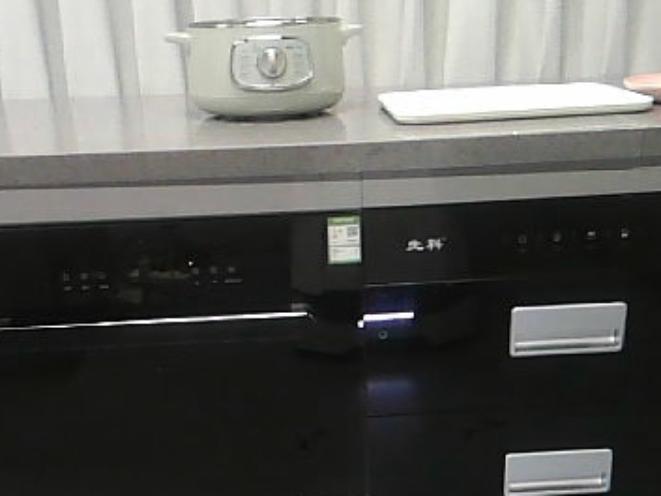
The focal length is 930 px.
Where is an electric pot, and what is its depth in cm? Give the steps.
Location: (255, 66)
Opposite edges: (188, 67), (341, 67)
Apparent size = 341 - 188 = 153 px
True size ≈ 22.9 cm
Depth = focal length * true size / apparent size = 930 * 22.9 / 153 = 139.2 cm
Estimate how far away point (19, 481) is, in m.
1.36
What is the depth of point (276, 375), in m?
1.32
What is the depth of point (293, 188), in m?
1.22
